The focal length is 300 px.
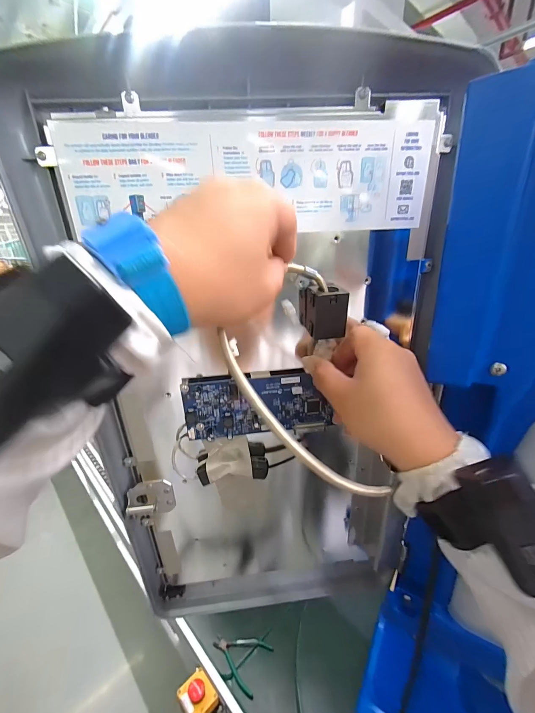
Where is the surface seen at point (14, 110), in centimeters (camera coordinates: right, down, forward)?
(-18.4, -17.6, 22.9)

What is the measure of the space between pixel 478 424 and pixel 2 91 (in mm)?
442

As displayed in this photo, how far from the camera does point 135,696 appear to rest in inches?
39.11

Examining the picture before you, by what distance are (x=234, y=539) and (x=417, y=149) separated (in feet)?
2.446

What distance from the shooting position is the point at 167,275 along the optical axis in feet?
0.479

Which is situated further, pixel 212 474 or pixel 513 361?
pixel 212 474

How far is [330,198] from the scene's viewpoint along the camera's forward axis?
0.888 ft

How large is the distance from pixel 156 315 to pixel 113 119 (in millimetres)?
193

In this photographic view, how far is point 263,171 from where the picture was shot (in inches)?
10.18

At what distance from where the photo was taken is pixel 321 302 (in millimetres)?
267

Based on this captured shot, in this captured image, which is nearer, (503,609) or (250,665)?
(503,609)

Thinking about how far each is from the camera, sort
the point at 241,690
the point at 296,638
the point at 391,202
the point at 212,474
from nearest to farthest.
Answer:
the point at 391,202 → the point at 212,474 → the point at 241,690 → the point at 296,638

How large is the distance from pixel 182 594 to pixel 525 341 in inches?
20.49

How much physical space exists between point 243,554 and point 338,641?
0.349 metres

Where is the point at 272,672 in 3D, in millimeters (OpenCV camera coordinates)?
(10, 758, 670)

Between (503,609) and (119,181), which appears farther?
(119,181)

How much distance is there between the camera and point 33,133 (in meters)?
0.240

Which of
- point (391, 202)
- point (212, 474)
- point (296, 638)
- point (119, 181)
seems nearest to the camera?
point (119, 181)

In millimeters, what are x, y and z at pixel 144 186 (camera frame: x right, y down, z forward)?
(-99, -133, 250)

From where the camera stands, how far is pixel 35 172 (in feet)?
0.805

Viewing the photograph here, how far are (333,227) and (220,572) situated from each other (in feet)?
2.472

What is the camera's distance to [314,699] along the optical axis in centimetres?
61.0

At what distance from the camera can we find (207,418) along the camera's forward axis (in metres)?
0.317
